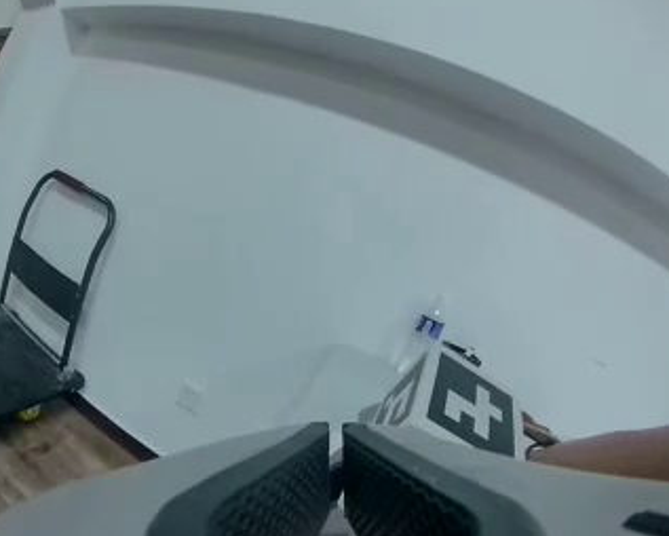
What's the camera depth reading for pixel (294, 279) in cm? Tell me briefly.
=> Pixel (294, 279) sits about 84.1 cm away.
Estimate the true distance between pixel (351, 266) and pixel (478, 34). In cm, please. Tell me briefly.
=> Roughly 65.5 cm in a straight line.
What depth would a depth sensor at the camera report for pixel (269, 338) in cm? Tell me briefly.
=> Close to 85.0 cm.
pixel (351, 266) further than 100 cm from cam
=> No.
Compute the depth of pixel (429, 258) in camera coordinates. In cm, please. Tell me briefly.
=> About 78.8 cm.
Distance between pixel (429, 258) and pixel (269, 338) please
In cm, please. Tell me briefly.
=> About 47.8 cm apart.
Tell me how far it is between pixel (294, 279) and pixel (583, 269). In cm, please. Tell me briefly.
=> It's about 77.9 cm.
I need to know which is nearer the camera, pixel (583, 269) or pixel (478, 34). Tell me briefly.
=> Pixel (478, 34) is the nearer one.
